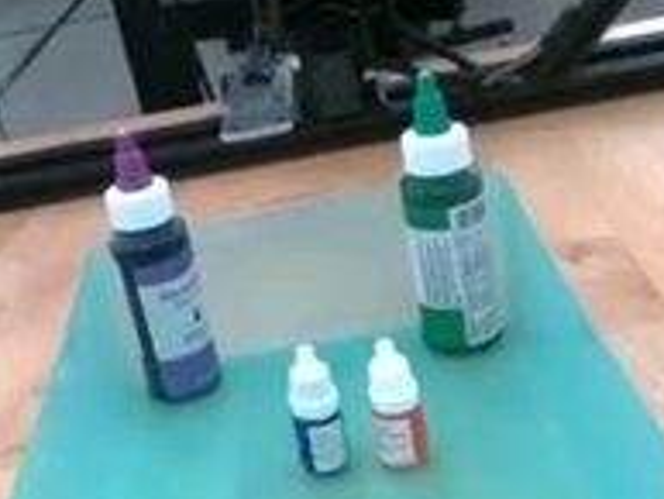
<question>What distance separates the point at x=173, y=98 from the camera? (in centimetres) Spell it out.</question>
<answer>One hundred sixteen centimetres.</answer>
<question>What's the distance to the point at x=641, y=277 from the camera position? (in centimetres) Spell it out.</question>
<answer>Fifty-three centimetres.</answer>
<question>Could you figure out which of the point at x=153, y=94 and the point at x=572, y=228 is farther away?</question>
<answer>The point at x=153, y=94.</answer>
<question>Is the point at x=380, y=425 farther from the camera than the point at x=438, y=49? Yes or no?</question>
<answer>No.</answer>
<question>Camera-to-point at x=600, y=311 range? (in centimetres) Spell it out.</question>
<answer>Fifty-one centimetres.</answer>
